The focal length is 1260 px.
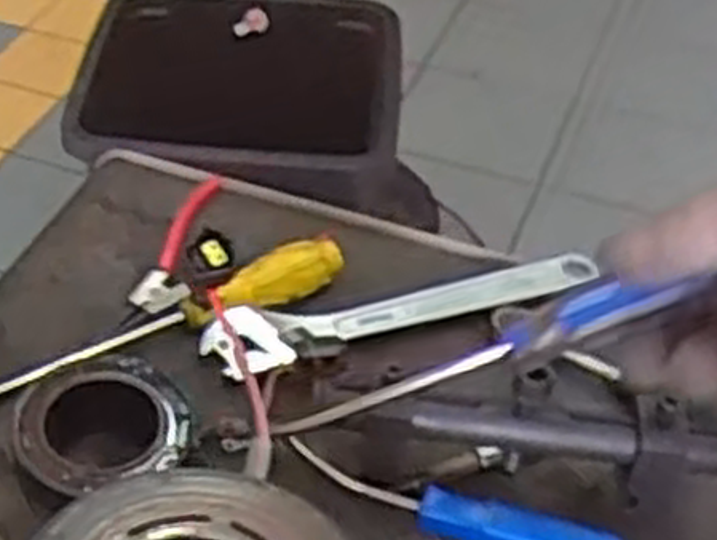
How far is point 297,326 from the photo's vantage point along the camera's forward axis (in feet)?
2.419

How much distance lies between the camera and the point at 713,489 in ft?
2.129

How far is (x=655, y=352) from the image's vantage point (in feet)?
1.797

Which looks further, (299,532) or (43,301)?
(43,301)

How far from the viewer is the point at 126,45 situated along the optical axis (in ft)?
5.428

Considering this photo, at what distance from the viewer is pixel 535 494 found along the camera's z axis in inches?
26.47

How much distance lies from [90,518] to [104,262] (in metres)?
0.402

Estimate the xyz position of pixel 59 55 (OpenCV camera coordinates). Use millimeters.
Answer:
(-592, -429, 2459)

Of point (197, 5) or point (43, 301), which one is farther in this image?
point (197, 5)

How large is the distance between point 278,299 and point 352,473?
14.3cm

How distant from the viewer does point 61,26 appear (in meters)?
2.535

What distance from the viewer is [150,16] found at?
5.398 ft

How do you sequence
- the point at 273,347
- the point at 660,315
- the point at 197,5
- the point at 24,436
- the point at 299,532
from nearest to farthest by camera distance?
the point at 299,532 < the point at 660,315 < the point at 24,436 < the point at 273,347 < the point at 197,5

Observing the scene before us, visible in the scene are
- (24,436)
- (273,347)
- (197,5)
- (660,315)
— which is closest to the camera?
(660,315)

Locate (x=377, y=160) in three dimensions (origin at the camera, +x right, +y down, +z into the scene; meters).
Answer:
(0.019, -0.125, 1.465)

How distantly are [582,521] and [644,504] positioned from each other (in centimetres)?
3.3

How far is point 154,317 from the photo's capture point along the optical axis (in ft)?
2.383

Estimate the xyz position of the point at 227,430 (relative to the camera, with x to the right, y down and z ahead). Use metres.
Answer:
(-0.071, 0.087, 0.674)

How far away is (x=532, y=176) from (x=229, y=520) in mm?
2056

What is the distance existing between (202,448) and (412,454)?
0.112 metres

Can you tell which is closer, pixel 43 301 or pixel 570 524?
pixel 570 524

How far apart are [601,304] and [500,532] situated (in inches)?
5.70

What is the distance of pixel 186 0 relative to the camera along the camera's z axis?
1663mm
